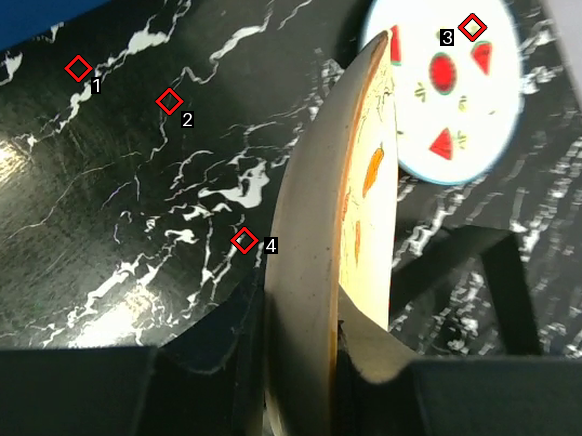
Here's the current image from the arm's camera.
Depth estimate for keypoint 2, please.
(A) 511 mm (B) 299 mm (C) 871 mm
B
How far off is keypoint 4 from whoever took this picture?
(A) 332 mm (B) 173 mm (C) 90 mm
A
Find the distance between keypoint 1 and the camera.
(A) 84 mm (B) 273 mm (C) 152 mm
B
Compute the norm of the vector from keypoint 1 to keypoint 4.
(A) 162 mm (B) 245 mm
A
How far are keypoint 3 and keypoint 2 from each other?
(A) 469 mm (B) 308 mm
B
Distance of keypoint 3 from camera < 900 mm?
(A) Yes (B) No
A
